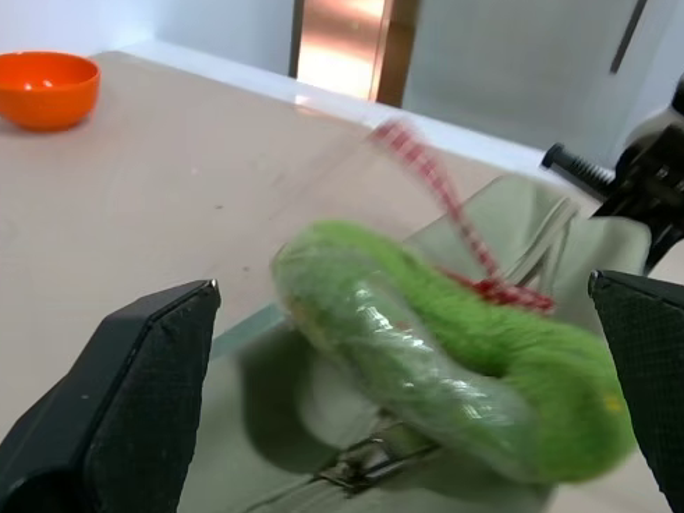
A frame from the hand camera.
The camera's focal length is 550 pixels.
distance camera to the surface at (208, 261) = 15.9 inches
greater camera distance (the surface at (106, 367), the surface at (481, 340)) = the surface at (481, 340)
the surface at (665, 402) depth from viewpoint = 3.1 inches
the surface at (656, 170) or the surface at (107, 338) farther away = the surface at (656, 170)
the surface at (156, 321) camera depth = 3.1 inches
